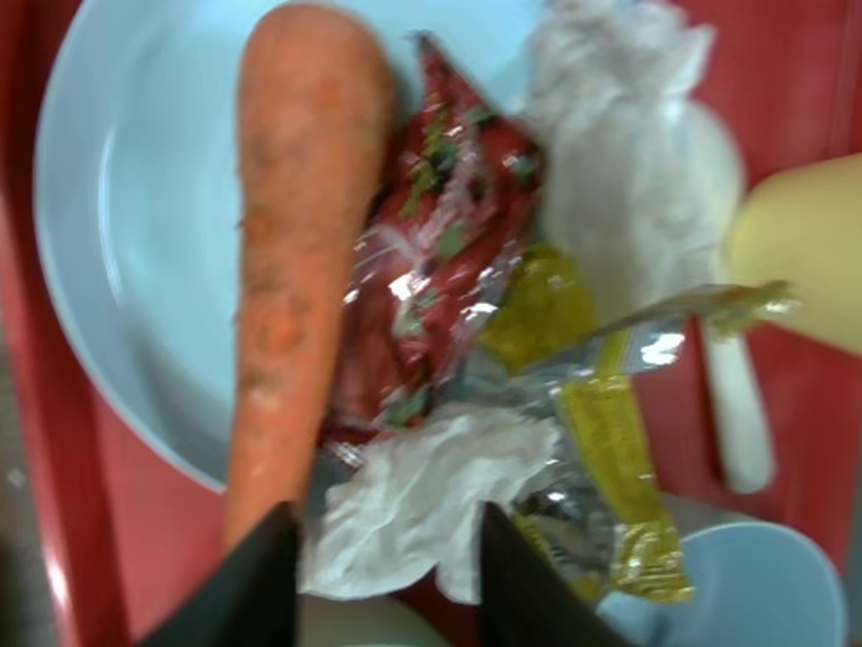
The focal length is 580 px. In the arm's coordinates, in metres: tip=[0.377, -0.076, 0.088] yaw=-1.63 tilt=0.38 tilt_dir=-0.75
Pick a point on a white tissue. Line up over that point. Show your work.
White tissue: at (397, 531)
Where the gripper would land: (329, 414)
Gap right in the image ≈ 0.016 m
Gap up in the image ≈ -0.028 m
Image right, in the arm's axes = (cos(yaw), sin(yaw)) = (cos(-1.63), sin(-1.63)) = (-0.059, -0.998)
Image up, in the arm's axes = (-sin(yaw), cos(yaw)) = (0.998, -0.059)
Move = gap right × image right + gap up × image up = 0.016 × (-0.059, -0.998) + (-0.028) × (0.998, -0.059) = (-0.029, -0.014) m
New position = tip + move = (0.377, -0.076) + (-0.029, -0.014) = (0.348, -0.090) m
Length of the move = √((-0.029)² + (-0.014)²) = 0.032 m
Lined up before moving (within 0.02 m)? 0.032 ≥ 0.02, so no
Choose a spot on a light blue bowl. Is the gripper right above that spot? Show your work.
Light blue bowl: at (769, 602)
Where the gripper would land: (329, 414)
Gap right in the image ≈ 0.173 m
Gap up in the image ≈ -0.093 m
Image right, in the arm's axes = (cos(yaw), sin(yaw)) = (cos(-1.63), sin(-1.63)) = (-0.059, -0.998)
Image up, in the arm's axes = (-sin(yaw), cos(yaw)) = (0.998, -0.059)
Move = gap right × image right + gap up × image up = 0.173 × (-0.059, -0.998) + (-0.093) × (0.998, -0.059) = (-0.103, -0.167) m
New position = tip + move = (0.377, -0.076) + (-0.103, -0.167) = (0.274, -0.243) m
Length of the move = √((-0.103)² + (-0.167)²) = 0.196 m
Lined up (within 0.02 m)? 0.196 ≥ 0.02, so no
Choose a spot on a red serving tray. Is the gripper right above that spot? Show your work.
Red serving tray: at (816, 69)
Where the gripper would land: (329, 414)
Gap right in the image ≈ 0.187 m
Gap up in the image ≈ 0.109 m
Image right, in the arm's axes = (cos(yaw), sin(yaw)) = (cos(-1.63), sin(-1.63)) = (-0.059, -0.998)
Image up, in the arm's axes = (-sin(yaw), cos(yaw)) = (0.998, -0.059)
Move = gap right × image right + gap up × image up = 0.187 × (-0.059, -0.998) + 0.109 × (0.998, -0.059) = (0.098, -0.193) m
New position = tip + move = (0.377, -0.076) + (0.098, -0.193) = (0.475, -0.269) m
Length of the move = √(0.098² + (-0.193)²) = 0.216 m
Lined up (within 0.02 m)? 0.216 ≥ 0.02, so no
